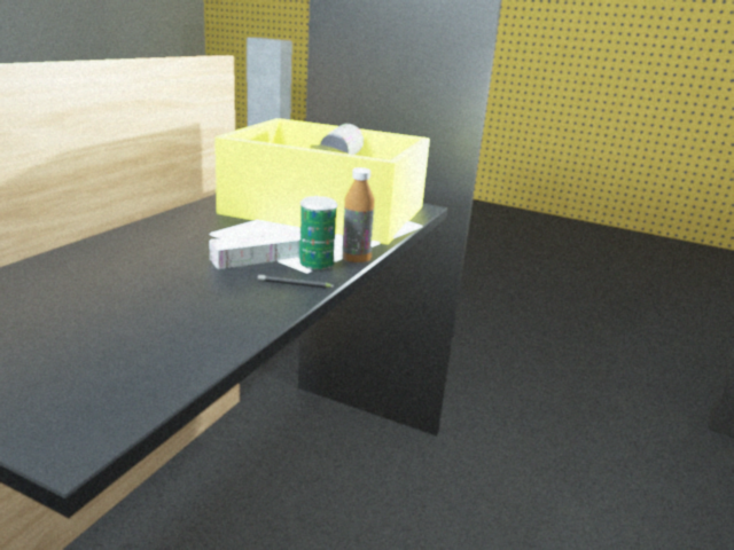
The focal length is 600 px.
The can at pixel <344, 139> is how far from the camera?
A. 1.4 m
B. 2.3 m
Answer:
A
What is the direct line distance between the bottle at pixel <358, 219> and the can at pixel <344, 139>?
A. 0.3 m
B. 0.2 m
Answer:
A
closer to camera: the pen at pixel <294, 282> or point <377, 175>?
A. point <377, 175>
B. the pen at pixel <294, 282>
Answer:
B
